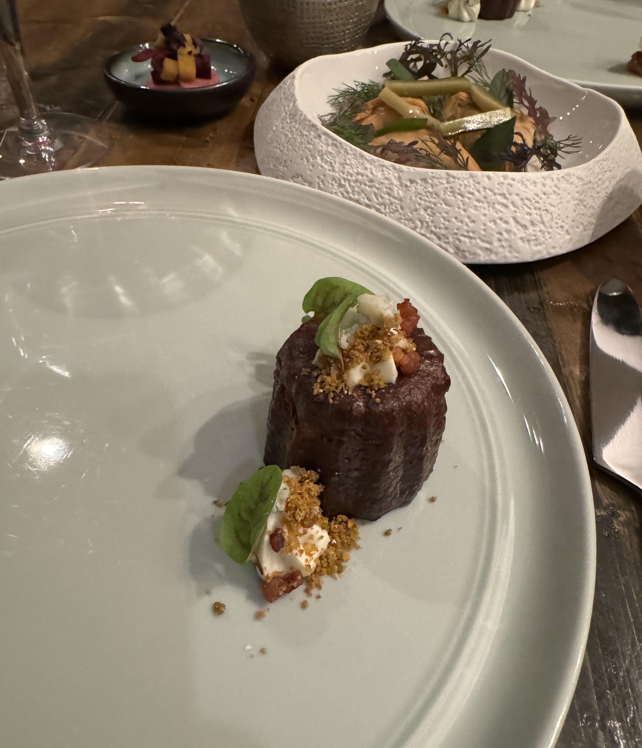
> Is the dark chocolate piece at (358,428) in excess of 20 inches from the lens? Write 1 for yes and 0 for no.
0
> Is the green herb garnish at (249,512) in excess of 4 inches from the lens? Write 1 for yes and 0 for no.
1
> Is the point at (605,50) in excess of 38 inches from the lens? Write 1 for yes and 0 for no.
0
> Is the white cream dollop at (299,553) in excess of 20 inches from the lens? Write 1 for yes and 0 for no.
0
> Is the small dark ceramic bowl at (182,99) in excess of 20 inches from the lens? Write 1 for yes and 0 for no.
0
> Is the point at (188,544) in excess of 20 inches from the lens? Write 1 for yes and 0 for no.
0
